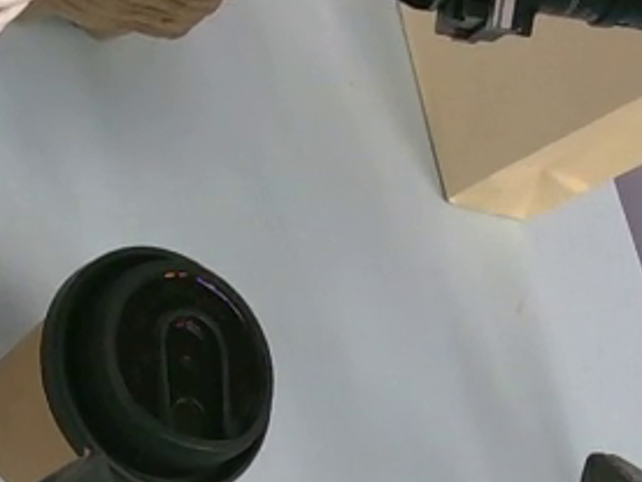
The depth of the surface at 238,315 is 0.33 m.
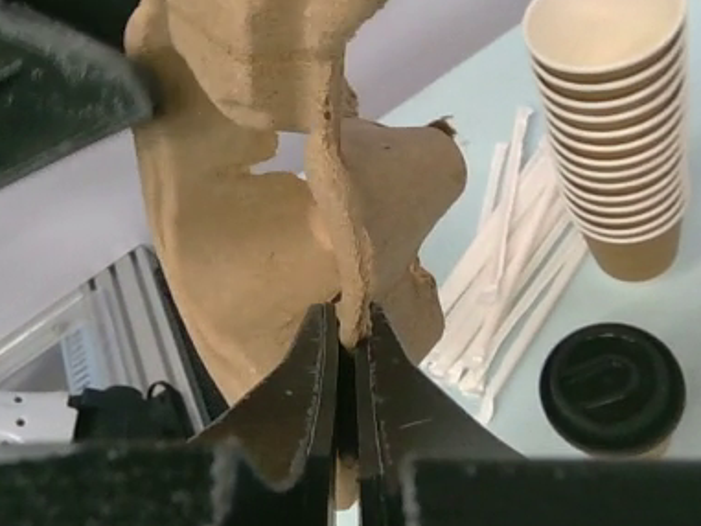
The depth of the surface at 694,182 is 0.61 m.
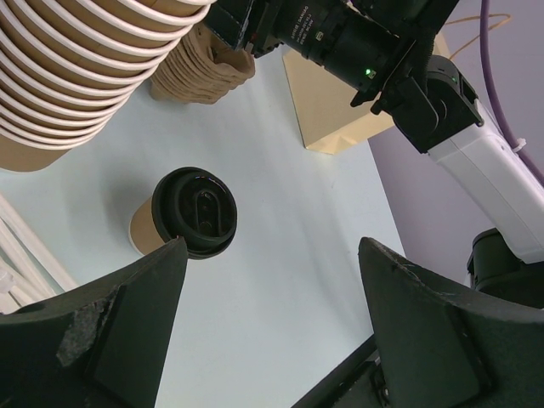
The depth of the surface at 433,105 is 0.31 m.
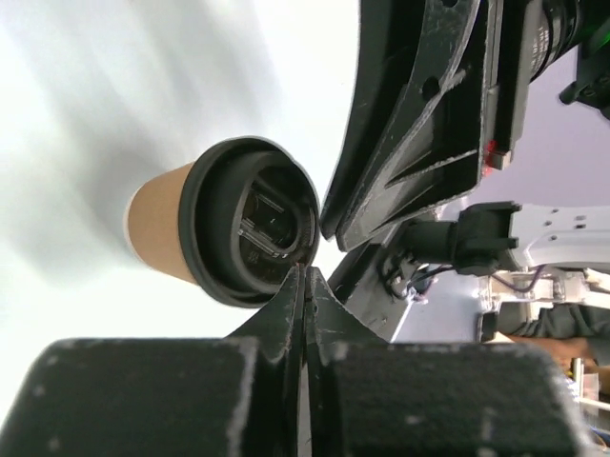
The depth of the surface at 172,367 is 0.03 m.
